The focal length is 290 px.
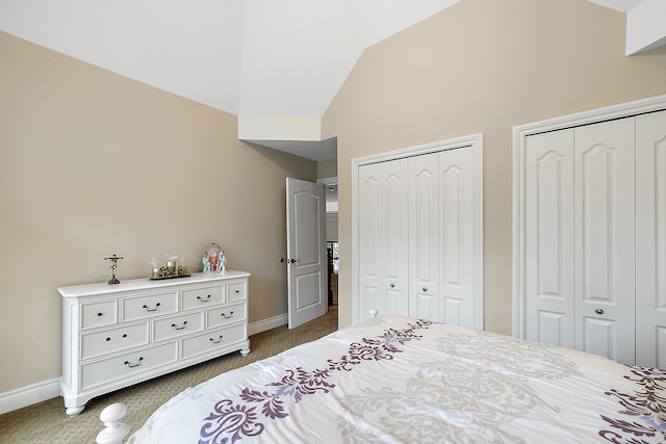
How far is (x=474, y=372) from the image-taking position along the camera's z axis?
44.0 inches

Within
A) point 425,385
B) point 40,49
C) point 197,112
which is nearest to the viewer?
point 425,385

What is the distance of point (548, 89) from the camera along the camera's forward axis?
208cm

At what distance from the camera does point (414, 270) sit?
272 centimetres

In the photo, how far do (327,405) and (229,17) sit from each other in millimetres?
3232

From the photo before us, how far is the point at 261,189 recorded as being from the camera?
383 centimetres

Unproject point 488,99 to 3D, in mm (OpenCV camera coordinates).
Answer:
(1242, -981, 2322)

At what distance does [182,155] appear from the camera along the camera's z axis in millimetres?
3055

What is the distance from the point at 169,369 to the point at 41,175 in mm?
1823

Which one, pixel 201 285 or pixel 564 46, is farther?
pixel 201 285

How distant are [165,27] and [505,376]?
3.42 metres

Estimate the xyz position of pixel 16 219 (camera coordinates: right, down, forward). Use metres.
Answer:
(-2.28, -0.01, 2.09)

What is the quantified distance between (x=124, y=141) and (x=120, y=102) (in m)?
0.35

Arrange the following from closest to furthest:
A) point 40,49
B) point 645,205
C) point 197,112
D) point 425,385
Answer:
point 425,385 → point 645,205 → point 40,49 → point 197,112

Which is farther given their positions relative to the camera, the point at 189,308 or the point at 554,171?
the point at 189,308

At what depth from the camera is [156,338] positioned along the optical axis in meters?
2.41

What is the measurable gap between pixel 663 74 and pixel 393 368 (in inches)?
91.7

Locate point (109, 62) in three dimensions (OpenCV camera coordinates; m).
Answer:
(-1.92, -1.37, 2.50)

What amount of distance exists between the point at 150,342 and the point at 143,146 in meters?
1.78

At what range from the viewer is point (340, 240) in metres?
3.30

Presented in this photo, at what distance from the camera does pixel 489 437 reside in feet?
2.50

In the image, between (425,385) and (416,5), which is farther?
(416,5)

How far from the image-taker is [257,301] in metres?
3.71
